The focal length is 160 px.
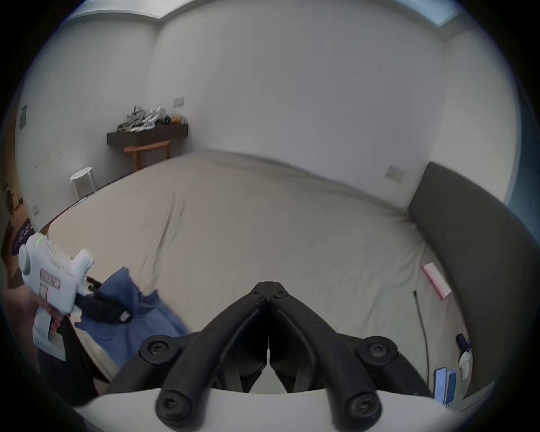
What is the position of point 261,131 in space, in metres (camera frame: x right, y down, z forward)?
(-0.068, -0.707, 1.214)

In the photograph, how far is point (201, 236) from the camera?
48.1cm

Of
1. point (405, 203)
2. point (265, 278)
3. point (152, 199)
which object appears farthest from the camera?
point (405, 203)

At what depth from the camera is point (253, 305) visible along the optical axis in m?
0.08

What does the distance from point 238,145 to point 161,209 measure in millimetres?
1005

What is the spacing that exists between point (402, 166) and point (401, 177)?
0.10 meters

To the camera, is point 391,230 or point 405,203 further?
point 405,203

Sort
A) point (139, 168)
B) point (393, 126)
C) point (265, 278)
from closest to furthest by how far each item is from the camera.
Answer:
1. point (265, 278)
2. point (393, 126)
3. point (139, 168)

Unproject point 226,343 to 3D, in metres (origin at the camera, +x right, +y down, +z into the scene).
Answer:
(-0.018, 0.051, 0.049)

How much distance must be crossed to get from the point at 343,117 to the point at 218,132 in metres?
1.09

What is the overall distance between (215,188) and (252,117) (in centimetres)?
81.5

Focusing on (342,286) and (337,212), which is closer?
(342,286)

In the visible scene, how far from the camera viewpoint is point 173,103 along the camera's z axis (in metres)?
1.26

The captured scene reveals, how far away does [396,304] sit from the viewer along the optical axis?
13.98 inches

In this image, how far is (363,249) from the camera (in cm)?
56.4

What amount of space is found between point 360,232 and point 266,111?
112.3 centimetres

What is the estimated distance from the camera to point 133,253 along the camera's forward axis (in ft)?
1.16

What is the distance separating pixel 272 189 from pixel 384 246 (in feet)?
2.08

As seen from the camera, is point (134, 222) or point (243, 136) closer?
point (134, 222)

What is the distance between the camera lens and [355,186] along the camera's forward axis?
1189 millimetres

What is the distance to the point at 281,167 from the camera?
122.4 cm

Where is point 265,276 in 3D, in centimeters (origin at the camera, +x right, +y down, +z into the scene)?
(-1.3, 16.1, 40.7)

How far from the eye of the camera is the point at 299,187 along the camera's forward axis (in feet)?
3.13
